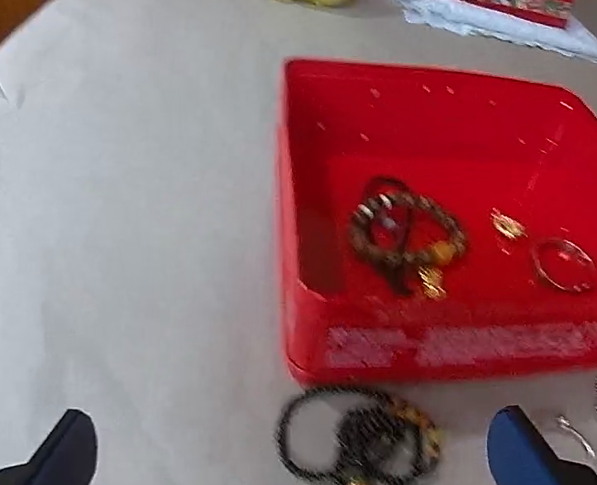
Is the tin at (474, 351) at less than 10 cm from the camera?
no

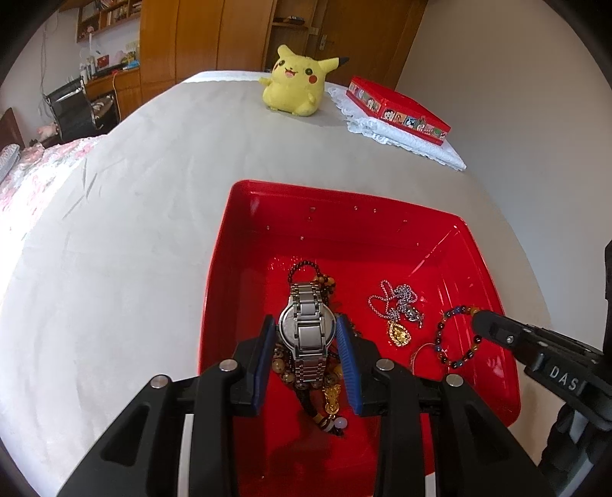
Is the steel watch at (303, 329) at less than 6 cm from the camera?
no

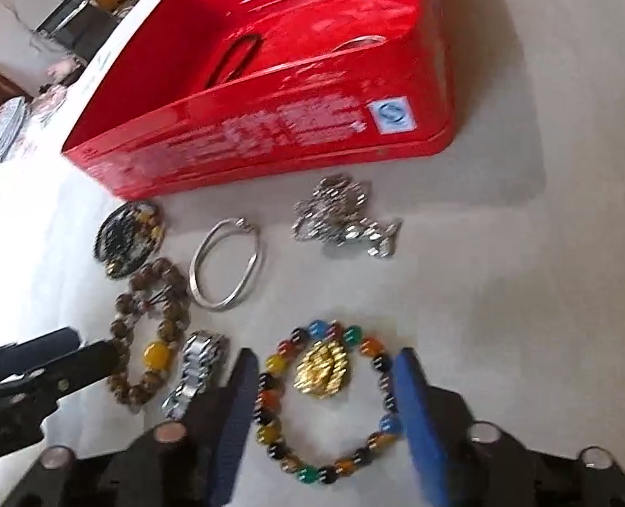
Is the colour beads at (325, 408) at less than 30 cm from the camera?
yes

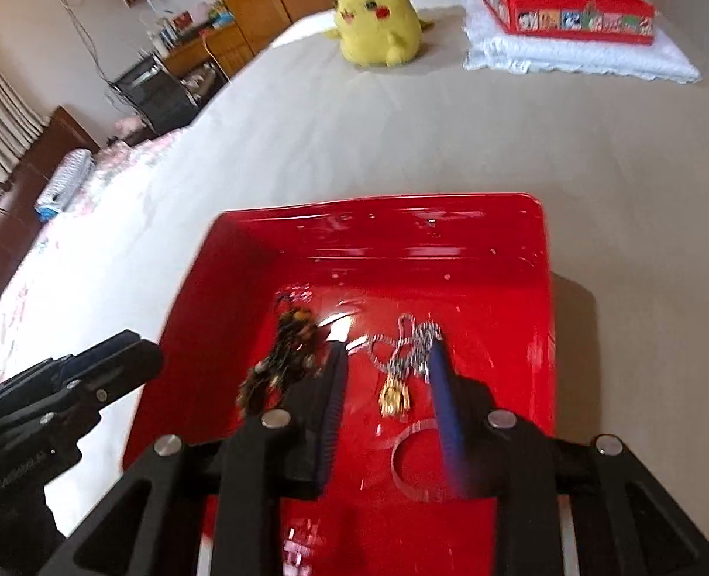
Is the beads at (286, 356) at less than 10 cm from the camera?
no

